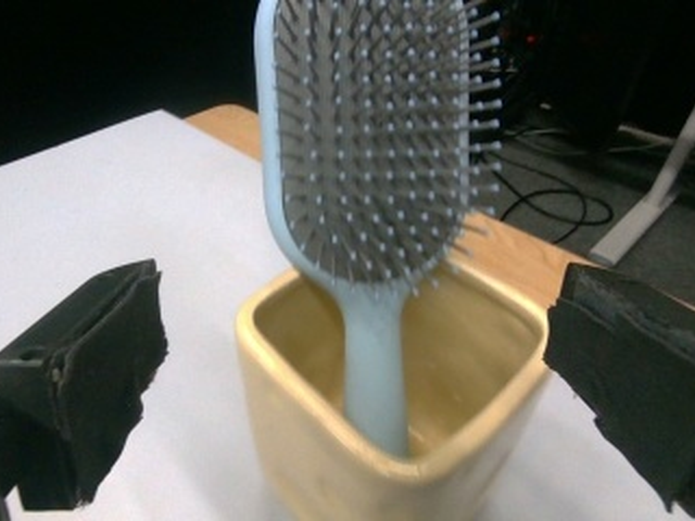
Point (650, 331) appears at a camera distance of 2.8 inches.
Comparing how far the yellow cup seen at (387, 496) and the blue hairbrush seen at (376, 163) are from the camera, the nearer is the yellow cup.
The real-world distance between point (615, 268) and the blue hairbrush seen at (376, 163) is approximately 54.8 inches.
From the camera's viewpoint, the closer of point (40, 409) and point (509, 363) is point (40, 409).
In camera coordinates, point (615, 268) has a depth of 52.8 inches.
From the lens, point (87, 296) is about 2.8 inches away.
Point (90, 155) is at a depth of 17.8 inches.
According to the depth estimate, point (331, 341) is 7.9 inches from the camera.
